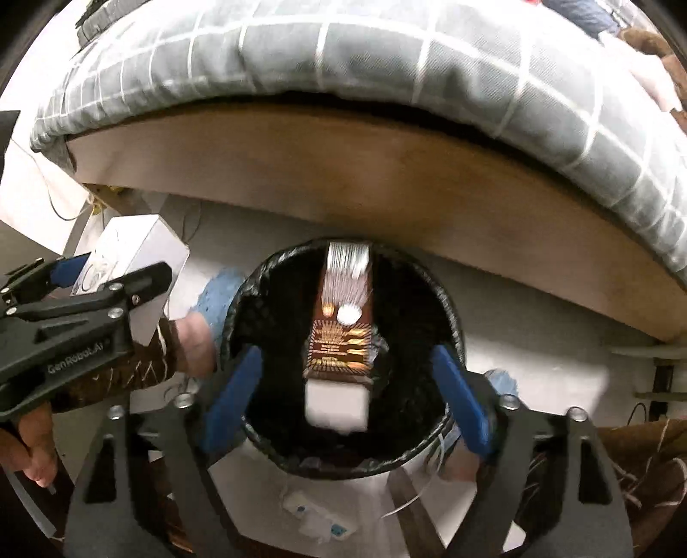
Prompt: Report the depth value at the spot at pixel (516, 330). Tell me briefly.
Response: Approximately 0.509m.

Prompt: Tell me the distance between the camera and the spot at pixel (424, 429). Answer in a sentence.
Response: That's 0.255m.

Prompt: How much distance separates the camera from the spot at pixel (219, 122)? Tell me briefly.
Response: About 0.174m from the camera.

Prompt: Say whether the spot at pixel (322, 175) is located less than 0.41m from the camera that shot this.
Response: yes

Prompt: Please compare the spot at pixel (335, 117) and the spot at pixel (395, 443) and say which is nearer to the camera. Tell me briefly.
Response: Should be the spot at pixel (335, 117).

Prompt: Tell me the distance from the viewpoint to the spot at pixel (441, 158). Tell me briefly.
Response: 0.162m, roughly.

